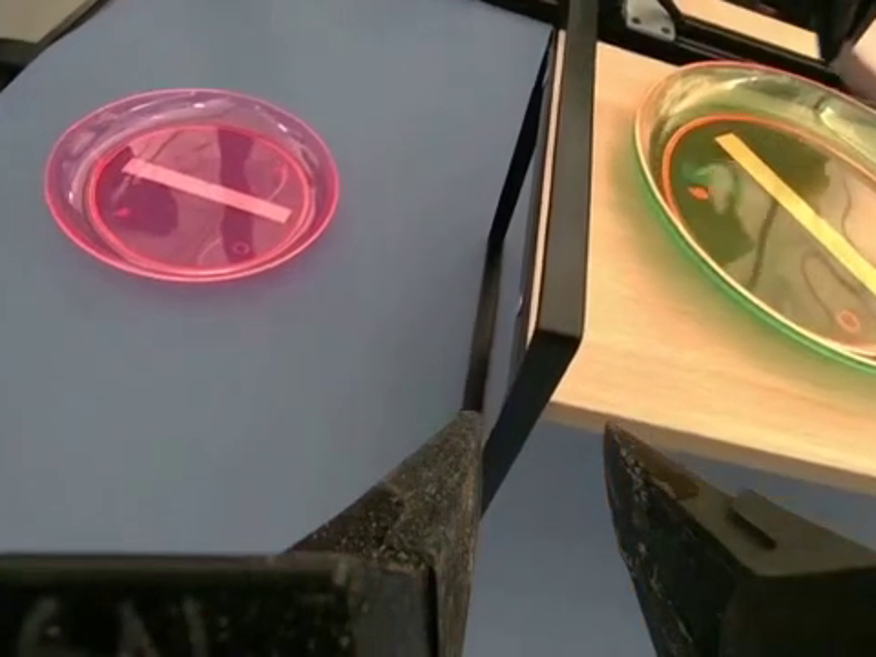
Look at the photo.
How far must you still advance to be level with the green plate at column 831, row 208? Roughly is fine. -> 15 cm.
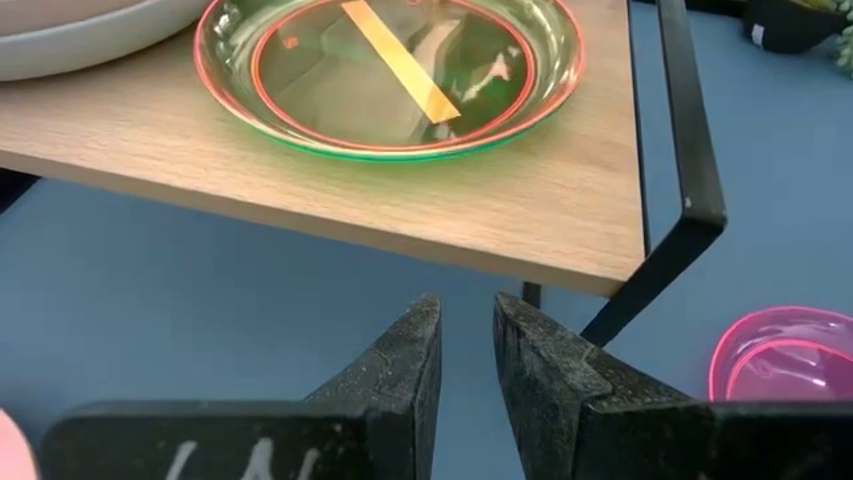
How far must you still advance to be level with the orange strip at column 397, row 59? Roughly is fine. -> 10 cm.
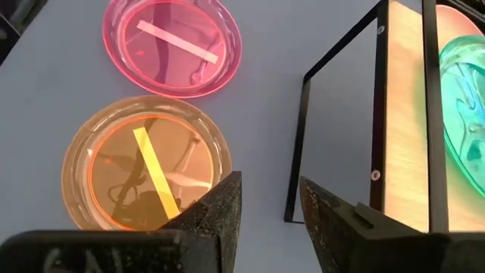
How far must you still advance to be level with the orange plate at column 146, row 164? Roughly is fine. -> 13 cm.
